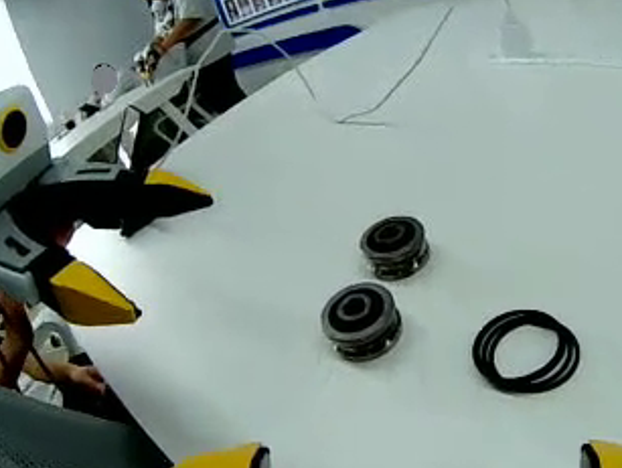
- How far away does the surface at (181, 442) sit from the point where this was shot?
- 22.2 centimetres
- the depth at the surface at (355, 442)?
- 18.2 centimetres
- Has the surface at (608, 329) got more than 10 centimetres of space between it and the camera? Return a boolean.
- true
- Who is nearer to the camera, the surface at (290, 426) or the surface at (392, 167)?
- the surface at (290, 426)
